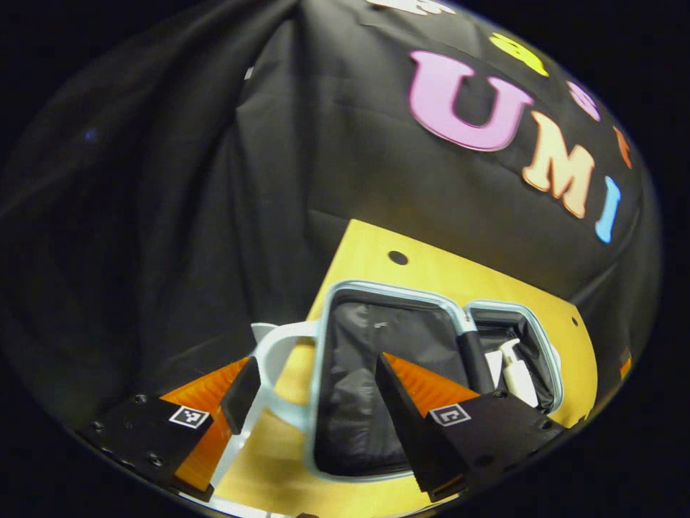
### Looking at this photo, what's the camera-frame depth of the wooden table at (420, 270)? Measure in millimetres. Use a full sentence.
In this image, the depth of the wooden table at (420, 270) is roughly 559 millimetres.

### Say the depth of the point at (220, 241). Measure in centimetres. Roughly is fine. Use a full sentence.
In camera coordinates, the point at (220, 241) has a depth of 61 centimetres.

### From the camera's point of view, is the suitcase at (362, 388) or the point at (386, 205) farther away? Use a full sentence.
As for the point at (386, 205) and the suitcase at (362, 388), the farther away is the point at (386, 205).

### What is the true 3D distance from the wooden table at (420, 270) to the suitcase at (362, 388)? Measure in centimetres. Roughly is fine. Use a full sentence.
The straight-line distance between the wooden table at (420, 270) and the suitcase at (362, 388) is 40 centimetres.

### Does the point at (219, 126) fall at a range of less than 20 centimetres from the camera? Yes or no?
no

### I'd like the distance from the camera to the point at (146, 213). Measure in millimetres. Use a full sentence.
Seen from the camera, the point at (146, 213) lies at a depth of 345 millimetres.

